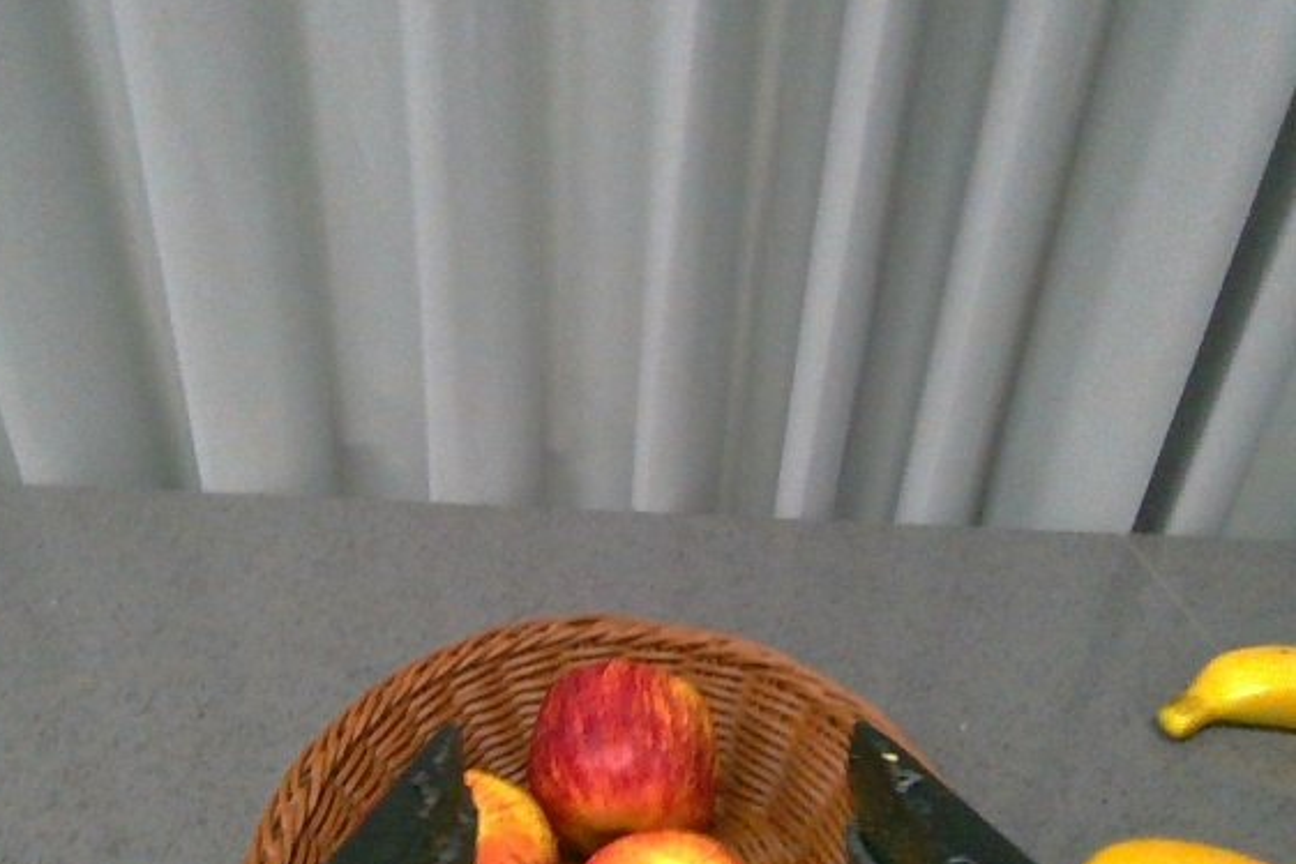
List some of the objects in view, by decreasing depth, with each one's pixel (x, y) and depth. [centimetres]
yellow banana: [1255, 685], 43.7 cm
red apple: [619, 747], 31.8 cm

